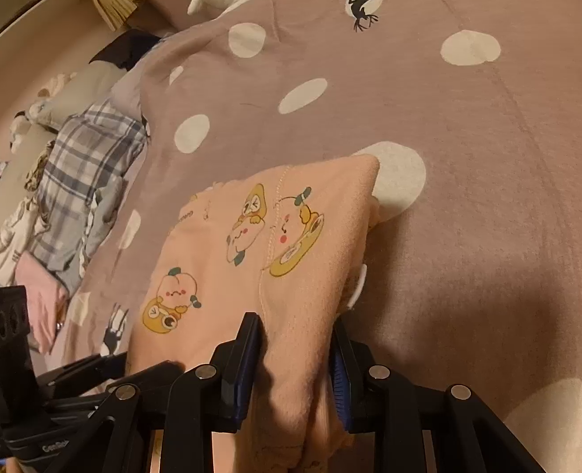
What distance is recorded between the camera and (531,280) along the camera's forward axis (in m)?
0.096

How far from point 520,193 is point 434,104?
0.101 metres

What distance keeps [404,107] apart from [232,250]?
0.572 feet

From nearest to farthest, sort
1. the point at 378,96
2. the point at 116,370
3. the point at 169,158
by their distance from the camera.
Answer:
the point at 116,370 → the point at 378,96 → the point at 169,158

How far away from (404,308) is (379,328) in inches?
0.64

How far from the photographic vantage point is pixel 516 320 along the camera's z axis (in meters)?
0.091

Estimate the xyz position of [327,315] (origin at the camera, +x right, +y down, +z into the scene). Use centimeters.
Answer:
(1.2, 2.7, 9.2)

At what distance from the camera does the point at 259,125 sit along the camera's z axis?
324 mm

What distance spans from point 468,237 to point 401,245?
39 mm

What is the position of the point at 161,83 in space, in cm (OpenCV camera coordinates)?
(-29.2, -35.3, 51.5)

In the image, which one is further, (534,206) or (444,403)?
(534,206)

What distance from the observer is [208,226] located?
0.597ft

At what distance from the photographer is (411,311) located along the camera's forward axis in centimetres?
12.6

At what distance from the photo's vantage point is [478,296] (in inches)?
4.34

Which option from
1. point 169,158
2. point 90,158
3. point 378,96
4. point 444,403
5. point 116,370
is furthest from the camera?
point 90,158

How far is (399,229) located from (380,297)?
42 mm

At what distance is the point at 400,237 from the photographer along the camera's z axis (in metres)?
0.151

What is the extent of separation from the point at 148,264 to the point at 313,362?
0.302m

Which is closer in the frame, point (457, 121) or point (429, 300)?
point (429, 300)

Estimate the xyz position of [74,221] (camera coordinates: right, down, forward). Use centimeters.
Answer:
(-57.9, -5.2, 57.9)

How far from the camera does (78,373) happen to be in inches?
4.81

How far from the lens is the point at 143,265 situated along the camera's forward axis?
0.325 metres

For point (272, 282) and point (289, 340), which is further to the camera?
point (272, 282)
